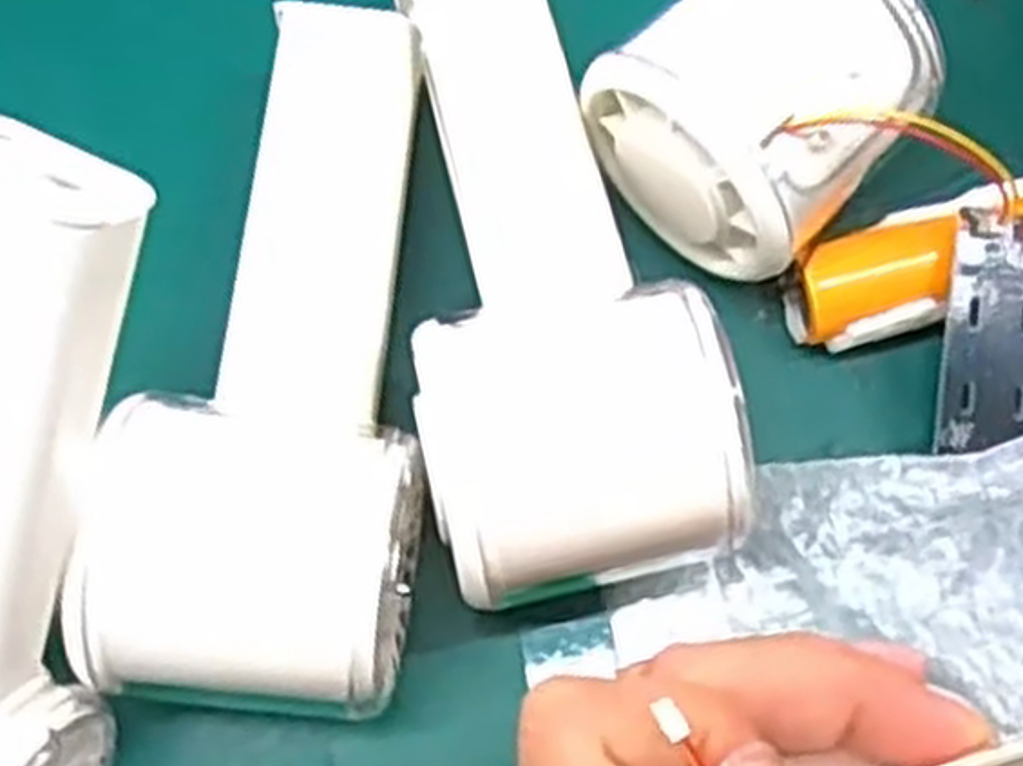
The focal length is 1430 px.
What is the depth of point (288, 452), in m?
0.274
